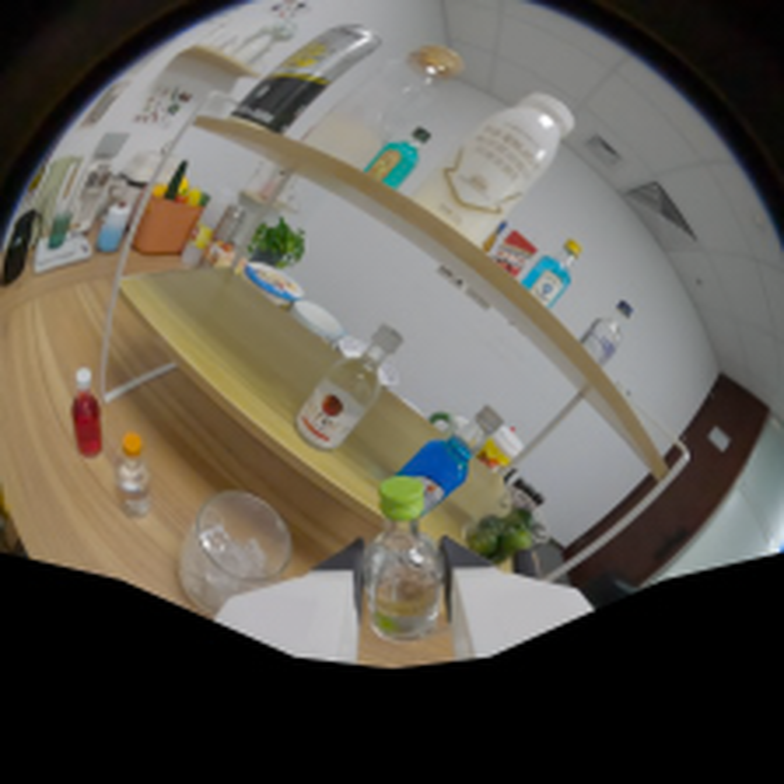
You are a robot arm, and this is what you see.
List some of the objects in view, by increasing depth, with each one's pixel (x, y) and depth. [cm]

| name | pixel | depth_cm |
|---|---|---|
| white bottle | [351, 386] | 19.4 |
| blue liquid bottle | [442, 467] | 20.3 |
| clear drinking glass | [236, 544] | 20.3 |
| teal liquid bottle | [393, 162] | 22.5 |
| teal liquid bottle | [551, 274] | 23.4 |
| white bottle | [603, 337] | 24.3 |
| two-tier wooden shelf | [232, 341] | 24.6 |
| green potted plant | [278, 243] | 120.3 |

